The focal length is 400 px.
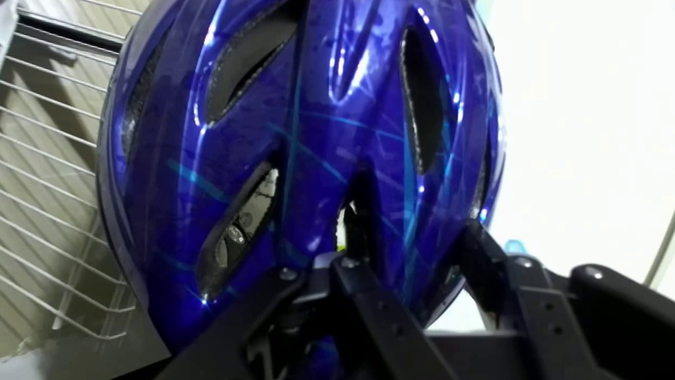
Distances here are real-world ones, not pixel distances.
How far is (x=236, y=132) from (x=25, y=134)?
506 millimetres

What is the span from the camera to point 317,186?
13.0 centimetres

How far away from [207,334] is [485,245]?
0.096 m

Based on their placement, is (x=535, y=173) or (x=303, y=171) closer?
(x=303, y=171)

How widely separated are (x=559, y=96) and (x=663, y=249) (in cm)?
23.3

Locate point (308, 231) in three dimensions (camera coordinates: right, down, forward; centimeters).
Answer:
(-0.9, 1.4, 13.0)

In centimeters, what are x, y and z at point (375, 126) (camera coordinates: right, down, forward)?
(1.3, -2.1, 13.2)

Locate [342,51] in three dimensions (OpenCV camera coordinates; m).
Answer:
(0.002, -0.044, 0.128)

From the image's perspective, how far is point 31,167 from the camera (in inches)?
20.36

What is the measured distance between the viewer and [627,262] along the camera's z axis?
19.67 inches

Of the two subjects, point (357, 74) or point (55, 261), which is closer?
point (357, 74)

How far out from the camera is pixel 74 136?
1.735ft

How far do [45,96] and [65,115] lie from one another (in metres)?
0.031

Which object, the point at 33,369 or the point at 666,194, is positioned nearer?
the point at 666,194

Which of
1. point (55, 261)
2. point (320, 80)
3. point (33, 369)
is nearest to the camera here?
point (320, 80)

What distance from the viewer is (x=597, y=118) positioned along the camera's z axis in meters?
0.516

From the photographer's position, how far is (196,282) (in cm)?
13.9

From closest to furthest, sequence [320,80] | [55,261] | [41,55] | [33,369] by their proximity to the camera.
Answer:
[320,80] → [41,55] → [55,261] → [33,369]

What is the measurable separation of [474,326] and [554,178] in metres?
0.224

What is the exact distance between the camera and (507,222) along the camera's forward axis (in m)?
0.536

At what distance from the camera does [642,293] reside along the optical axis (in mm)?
108

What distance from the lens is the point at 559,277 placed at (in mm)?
126

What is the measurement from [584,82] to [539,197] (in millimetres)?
162
